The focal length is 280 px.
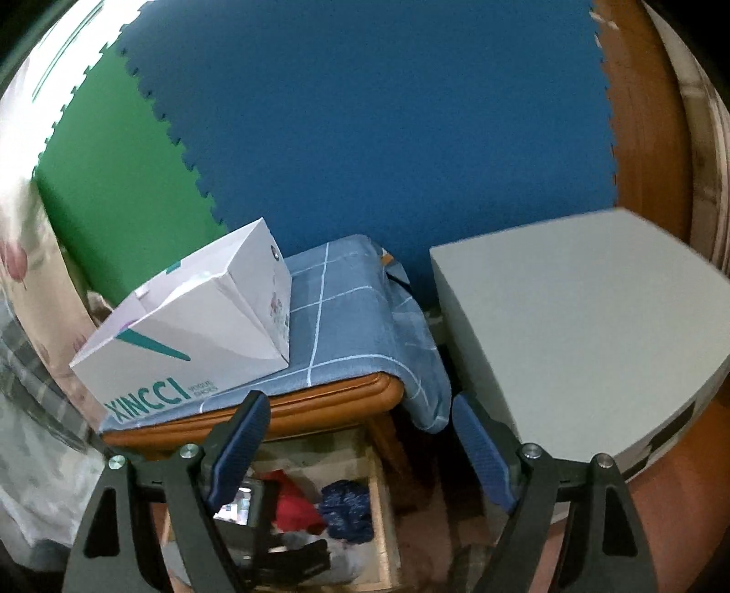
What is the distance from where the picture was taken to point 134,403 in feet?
0.815

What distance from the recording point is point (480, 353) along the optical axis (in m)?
0.255

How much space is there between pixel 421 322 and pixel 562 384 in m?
0.242

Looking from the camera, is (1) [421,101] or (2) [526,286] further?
(1) [421,101]

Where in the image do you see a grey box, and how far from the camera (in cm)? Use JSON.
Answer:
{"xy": [580, 329], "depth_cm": 21.5}

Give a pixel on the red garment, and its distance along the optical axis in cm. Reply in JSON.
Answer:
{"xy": [292, 502], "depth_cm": 31.2}

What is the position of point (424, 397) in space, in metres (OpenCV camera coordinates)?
(0.065, 0.086, 0.273)

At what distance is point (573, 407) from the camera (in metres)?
0.161

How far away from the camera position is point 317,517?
0.296 metres

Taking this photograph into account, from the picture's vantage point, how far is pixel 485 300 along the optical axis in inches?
11.87

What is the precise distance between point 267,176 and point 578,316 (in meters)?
0.568

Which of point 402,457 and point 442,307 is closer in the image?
point 402,457

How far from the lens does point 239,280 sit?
225 mm

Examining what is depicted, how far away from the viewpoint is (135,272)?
24.04 inches

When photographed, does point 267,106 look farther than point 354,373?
Yes

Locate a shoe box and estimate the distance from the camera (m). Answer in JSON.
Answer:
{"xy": [196, 333], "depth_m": 0.220}

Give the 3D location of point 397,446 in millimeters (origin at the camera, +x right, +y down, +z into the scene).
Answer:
(44, 162, 312)

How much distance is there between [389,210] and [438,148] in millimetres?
162

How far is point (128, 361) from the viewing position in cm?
21.8

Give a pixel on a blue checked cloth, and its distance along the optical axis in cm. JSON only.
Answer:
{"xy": [356, 310], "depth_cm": 30.6}
